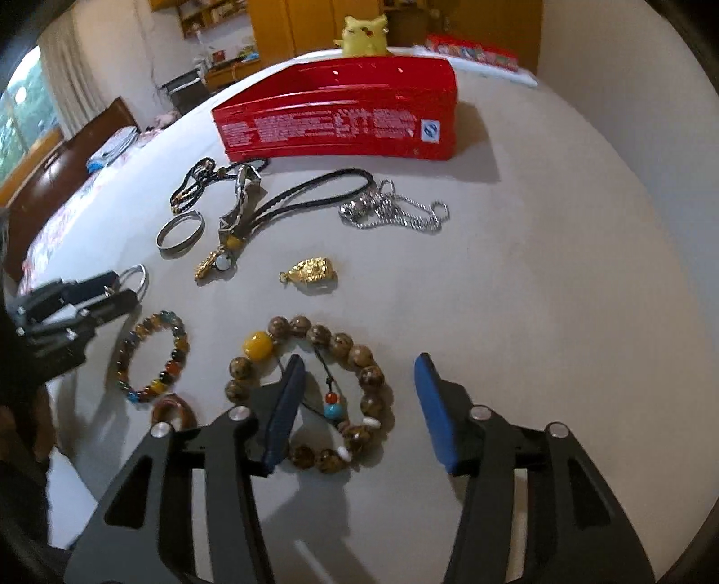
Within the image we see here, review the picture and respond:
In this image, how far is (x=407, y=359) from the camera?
0.127 metres

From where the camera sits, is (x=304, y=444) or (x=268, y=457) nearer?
(x=268, y=457)

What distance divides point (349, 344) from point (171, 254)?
171 mm

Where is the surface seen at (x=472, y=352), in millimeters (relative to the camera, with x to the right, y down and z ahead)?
(54, 28, 125)

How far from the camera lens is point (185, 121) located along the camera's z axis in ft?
1.445

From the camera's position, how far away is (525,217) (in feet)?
0.573

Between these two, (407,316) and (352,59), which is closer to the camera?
(407,316)

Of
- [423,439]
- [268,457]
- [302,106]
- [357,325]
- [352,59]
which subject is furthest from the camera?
[352,59]

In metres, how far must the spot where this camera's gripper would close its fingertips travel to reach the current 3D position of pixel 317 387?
0.023

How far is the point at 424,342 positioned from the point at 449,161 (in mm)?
175

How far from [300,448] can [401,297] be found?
0.090 metres

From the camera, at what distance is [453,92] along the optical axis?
167mm

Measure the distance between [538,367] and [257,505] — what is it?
15.1cm

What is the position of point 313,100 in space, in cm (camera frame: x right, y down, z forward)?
(-4.1, -16.8, 19.4)

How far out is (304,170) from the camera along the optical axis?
227 millimetres

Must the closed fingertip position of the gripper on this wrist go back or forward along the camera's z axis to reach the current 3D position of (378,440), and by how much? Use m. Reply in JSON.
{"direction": "back", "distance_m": 0.022}

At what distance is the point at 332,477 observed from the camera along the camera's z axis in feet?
0.325

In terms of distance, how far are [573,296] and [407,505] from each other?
0.151 m

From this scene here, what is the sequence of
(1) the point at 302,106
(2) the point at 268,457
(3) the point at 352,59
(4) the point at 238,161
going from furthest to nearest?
(3) the point at 352,59, (4) the point at 238,161, (1) the point at 302,106, (2) the point at 268,457

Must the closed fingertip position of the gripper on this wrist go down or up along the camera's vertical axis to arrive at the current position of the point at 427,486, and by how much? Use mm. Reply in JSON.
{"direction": "down", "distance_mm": 45}

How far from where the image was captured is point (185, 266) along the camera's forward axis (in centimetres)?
17.6

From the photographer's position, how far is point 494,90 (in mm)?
388

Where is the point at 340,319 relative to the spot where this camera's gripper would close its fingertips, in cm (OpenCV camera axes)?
(-1.1, -2.4, 1.2)

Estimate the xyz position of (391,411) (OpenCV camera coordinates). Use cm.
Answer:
(1.4, 5.2, 11.4)

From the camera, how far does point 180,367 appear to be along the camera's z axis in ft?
0.430

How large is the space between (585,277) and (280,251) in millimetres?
208

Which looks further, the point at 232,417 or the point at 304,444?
the point at 304,444
